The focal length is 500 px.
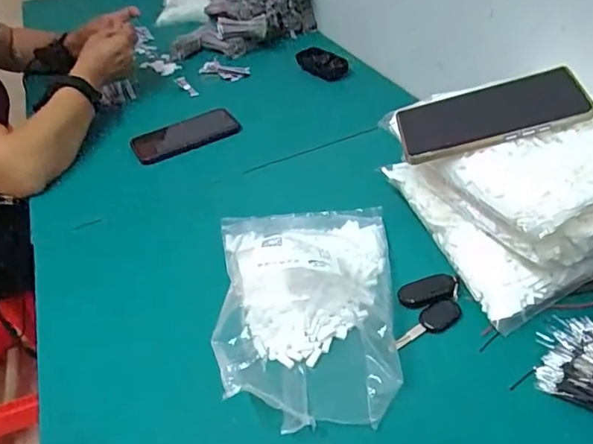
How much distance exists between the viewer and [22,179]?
676 millimetres

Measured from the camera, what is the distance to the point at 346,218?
56.8cm

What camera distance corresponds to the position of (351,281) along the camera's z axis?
0.50 m

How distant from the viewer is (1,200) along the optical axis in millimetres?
916

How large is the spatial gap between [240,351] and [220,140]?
446mm

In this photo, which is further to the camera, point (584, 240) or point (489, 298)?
point (489, 298)

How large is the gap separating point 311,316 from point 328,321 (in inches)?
0.67

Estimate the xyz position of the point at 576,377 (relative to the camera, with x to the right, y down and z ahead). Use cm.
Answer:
(22.1, 12.3, 37.5)

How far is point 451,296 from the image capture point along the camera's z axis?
1.549ft

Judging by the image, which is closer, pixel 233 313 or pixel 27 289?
pixel 233 313

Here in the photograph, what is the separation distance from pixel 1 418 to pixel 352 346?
1.03 meters

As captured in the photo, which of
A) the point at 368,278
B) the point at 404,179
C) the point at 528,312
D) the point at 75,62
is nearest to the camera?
the point at 528,312

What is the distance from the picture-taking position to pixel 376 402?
15.52 inches

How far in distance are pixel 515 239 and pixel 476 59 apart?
4.025 feet

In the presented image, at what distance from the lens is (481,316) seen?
0.46 meters

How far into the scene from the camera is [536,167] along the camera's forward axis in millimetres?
408

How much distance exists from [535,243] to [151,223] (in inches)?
21.46

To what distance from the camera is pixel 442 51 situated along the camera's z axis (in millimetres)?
1446

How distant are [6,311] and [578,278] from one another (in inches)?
38.96

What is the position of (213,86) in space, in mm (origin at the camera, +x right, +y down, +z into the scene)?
(-155, -254, 956)

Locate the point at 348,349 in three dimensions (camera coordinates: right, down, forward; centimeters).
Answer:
(4.8, 11.7, 45.3)

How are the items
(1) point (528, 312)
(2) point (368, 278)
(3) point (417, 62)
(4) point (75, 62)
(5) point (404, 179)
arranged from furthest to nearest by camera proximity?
(3) point (417, 62), (4) point (75, 62), (5) point (404, 179), (2) point (368, 278), (1) point (528, 312)

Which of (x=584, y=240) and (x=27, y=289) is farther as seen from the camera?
(x=27, y=289)
